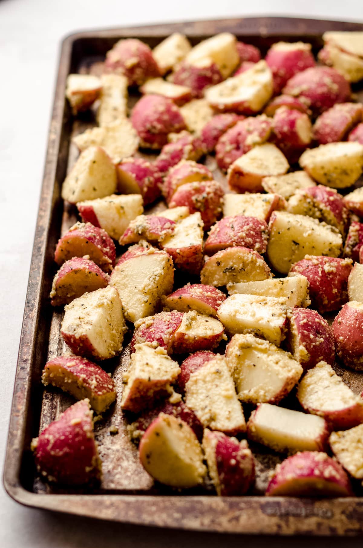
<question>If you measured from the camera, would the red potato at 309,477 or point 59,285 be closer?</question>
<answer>The red potato at 309,477</answer>
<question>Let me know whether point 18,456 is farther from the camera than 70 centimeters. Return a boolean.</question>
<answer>False</answer>
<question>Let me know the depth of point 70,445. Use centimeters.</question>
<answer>42.9 centimeters</answer>
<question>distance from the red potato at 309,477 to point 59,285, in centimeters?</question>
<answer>19.6 centimeters</answer>
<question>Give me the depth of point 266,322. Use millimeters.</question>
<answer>481 millimeters</answer>
